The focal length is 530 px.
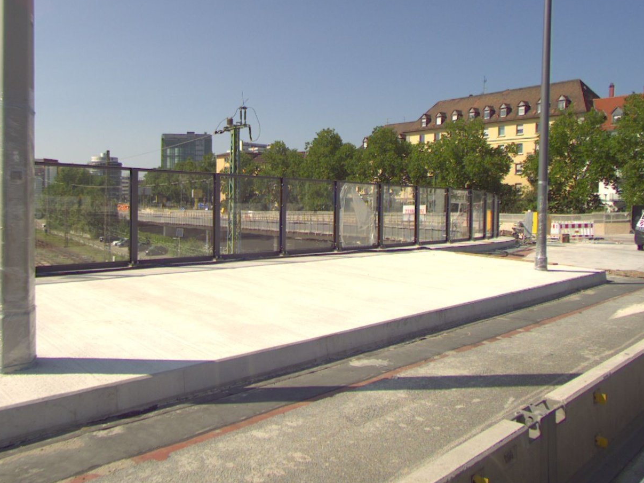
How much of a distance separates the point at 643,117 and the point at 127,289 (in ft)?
252

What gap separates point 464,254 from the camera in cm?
1467

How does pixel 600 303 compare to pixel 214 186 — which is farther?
pixel 214 186

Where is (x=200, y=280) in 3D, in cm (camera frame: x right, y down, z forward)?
(-197, 62, 846)

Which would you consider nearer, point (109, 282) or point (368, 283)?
point (109, 282)

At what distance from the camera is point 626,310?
348 inches

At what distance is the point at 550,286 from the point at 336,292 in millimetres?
4613

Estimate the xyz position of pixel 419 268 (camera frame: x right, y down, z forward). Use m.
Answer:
(1.94, 0.52, 11.31)

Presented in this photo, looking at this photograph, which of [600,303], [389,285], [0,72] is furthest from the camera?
[600,303]

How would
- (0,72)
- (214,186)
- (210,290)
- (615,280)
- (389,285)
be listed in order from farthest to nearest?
(615,280) → (214,186) → (389,285) → (210,290) → (0,72)

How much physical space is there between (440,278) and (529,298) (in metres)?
1.43

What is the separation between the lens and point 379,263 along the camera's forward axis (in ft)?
38.2

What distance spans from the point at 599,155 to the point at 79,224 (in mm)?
77077

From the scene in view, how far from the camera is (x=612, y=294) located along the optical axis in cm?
1084

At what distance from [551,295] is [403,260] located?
3069 millimetres

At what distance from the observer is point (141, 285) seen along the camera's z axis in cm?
773

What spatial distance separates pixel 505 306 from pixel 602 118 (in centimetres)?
7530

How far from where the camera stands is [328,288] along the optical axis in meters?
8.47

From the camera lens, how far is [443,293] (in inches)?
339

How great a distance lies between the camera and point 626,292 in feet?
36.9

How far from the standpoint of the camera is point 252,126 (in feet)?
82.3

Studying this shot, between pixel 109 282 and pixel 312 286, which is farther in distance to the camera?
pixel 312 286

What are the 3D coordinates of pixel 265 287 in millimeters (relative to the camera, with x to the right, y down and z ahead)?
(-871, 681, 8109)
